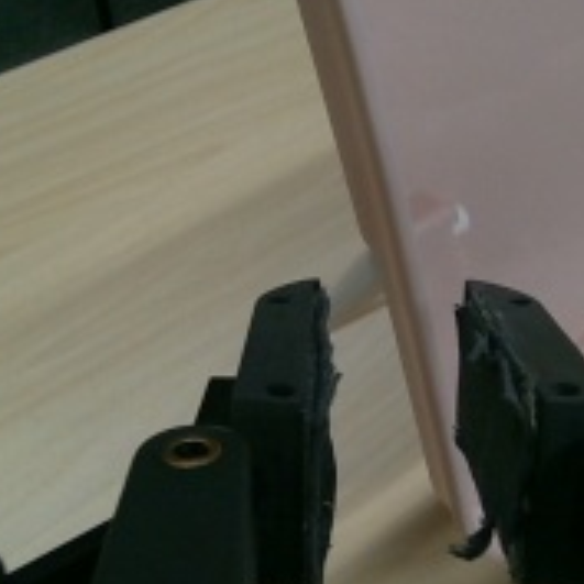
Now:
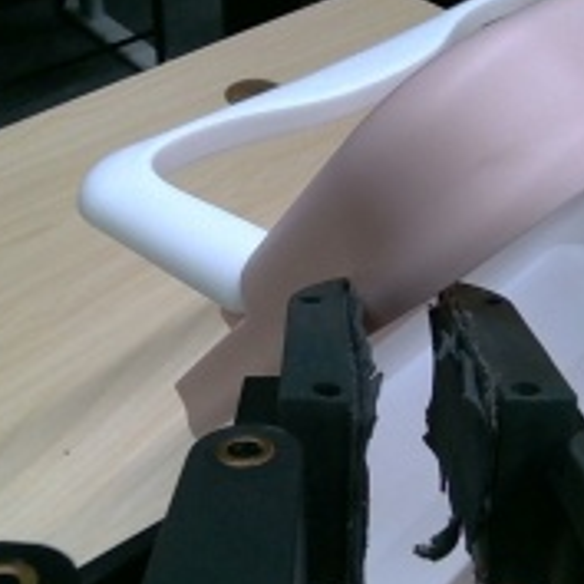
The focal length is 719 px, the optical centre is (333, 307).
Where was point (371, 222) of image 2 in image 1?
moved
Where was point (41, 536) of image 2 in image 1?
hidden
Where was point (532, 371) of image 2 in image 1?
on the gripper
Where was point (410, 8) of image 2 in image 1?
out of view
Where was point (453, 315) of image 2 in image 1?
on the gripper
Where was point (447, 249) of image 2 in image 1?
moved
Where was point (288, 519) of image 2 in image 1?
on the gripper
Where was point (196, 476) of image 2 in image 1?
on the gripper
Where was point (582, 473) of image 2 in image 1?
on the gripper
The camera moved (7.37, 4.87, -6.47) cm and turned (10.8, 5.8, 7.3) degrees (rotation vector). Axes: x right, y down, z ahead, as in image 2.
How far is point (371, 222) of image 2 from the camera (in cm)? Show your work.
Same point in image 1: it moved, so can't triangulate
Estimated depth ≈ 10.8 cm
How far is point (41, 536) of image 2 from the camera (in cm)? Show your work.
Same point in image 1: hidden, so can't triangulate
Estimated depth ≈ 32.3 cm
